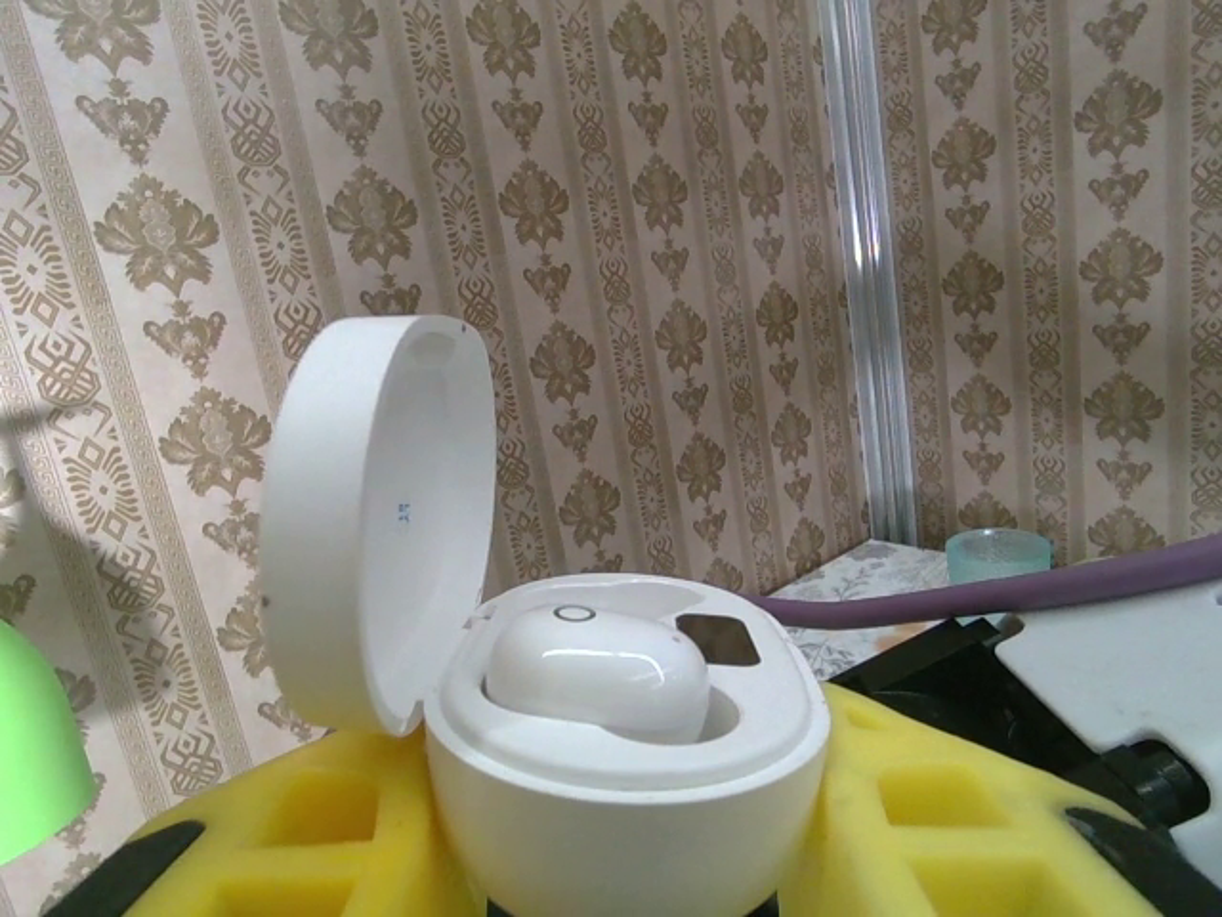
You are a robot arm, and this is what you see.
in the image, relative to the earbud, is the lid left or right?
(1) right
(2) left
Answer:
(2)
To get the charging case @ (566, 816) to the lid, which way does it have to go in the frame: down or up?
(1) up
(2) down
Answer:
(1)
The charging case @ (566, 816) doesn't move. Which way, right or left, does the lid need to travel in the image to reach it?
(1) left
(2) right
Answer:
(2)
